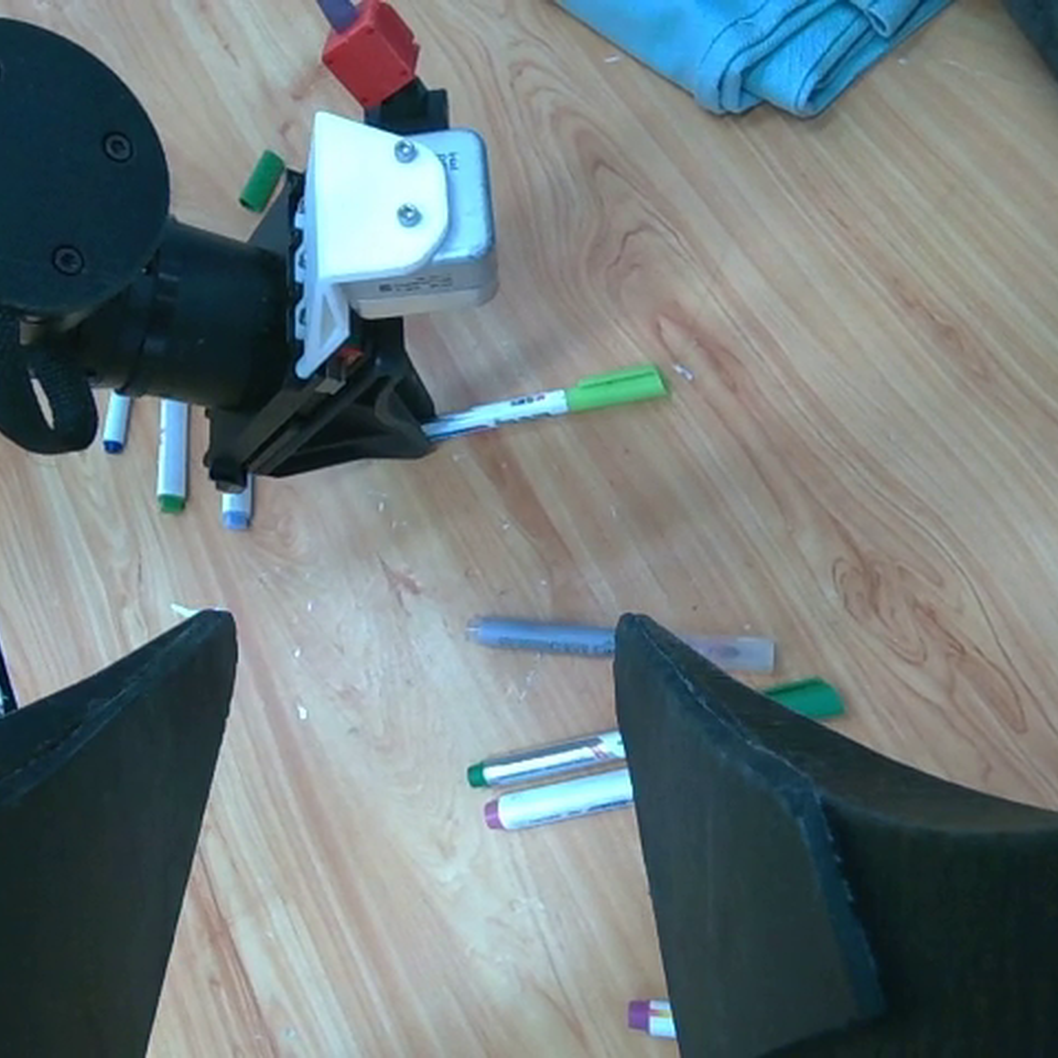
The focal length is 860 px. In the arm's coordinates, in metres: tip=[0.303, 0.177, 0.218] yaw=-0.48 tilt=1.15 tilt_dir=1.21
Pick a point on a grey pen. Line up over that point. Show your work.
Grey pen: pixel (732, 651)
Spot straight below the gripper: (583, 705)
Error right in the picture ≈ 0.058 m
Error up in the picture ≈ 0.019 m
Picture right, in the arm's axes = (cos(yaw), sin(yaw)) = (cos(-0.48), sin(-0.48)) = (0.887, -0.462)
Picture up, in the arm's axes = (-sin(yaw), cos(yaw)) = (0.462, 0.887)
Move = error right · picture right + error up · picture up = 0.058 · (0.887, -0.462) + 0.019 · (0.462, 0.887) = (0.060, -0.010) m
Target = tip + move = (0.303, 0.177) + (0.060, -0.010) = (0.363, 0.167) m
Length of the move = √(0.060² + (-0.010)²) = 0.061 m
Lined up already (within 0.02 m)? 0.061 ≥ 0.02, so no
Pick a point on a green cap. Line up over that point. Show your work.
Green cap: pixel (633, 384)
Spot straight below the gripper: (583, 705)
Error right in the picture ≈ 0.027 m
Error up in the picture ≈ 0.129 m
Picture right, in the arm's axes = (cos(yaw), sin(yaw)) = (cos(-0.48), sin(-0.48)) = (0.887, -0.462)
Picture up, in the arm's axes = (-sin(yaw), cos(yaw)) = (0.462, 0.887)
Move = error right · picture right + error up · picture up = 0.027 · (0.887, -0.462) + 0.129 · (0.462, 0.887) = (0.084, 0.102) m
Target = tip + move = (0.303, 0.177) + (0.084, 0.102) = (0.387, 0.279) m
Length of the move = √(0.084² + 0.102²) = 0.132 m
Lined up already (within 0.02 m)? 0.132 ≥ 0.02, so no
